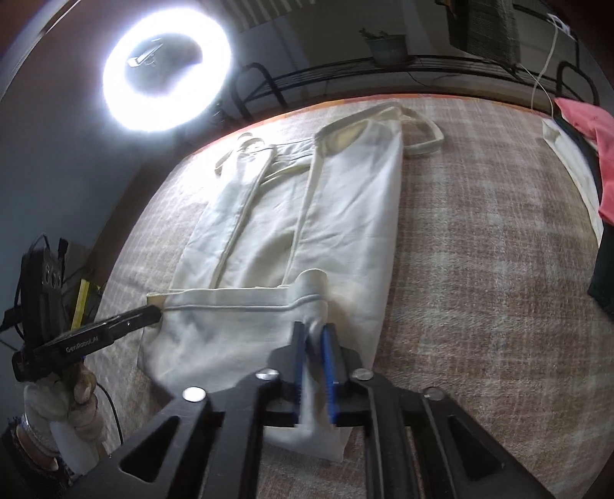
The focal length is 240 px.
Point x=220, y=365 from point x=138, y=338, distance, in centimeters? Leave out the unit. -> 16.1
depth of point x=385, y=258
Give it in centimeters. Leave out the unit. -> 14.7
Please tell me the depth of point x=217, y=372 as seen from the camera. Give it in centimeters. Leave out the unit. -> 14.5
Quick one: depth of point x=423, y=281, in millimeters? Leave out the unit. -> 136
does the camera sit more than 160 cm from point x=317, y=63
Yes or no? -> No
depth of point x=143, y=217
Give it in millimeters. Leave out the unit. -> 383
